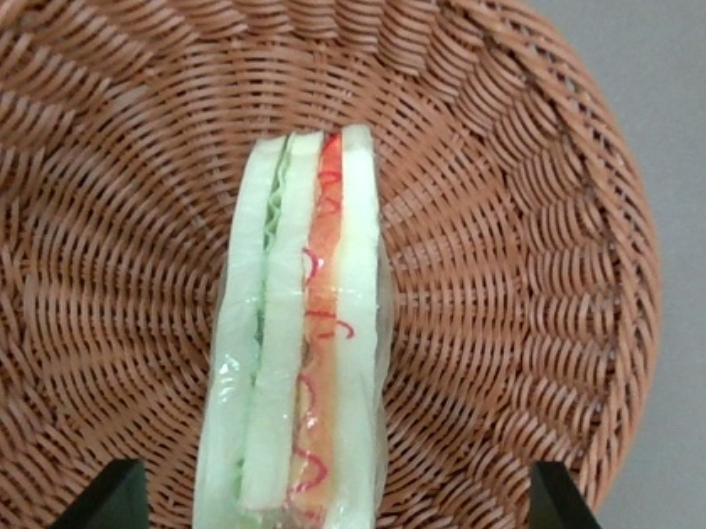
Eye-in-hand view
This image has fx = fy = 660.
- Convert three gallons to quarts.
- 12 quarts
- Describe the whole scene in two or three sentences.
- A round, woven brown basket fills most of the view, resting on a plain grey surface. Inside it is a sandwich in clear wrapping, with pale bread layers, a green filling and a reddish-orange filling marked with red squiggles. Two dark gripper tips are visible at the bottom edge.
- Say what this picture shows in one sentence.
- A plastic-wrapped sandwich, which may be a toy, lies in a round brown wicker basket on a grey surface.
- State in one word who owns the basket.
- Unknown
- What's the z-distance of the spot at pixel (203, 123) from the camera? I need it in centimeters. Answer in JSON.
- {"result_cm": 27.1}
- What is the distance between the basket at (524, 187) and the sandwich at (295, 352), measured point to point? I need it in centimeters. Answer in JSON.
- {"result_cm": 12.8}
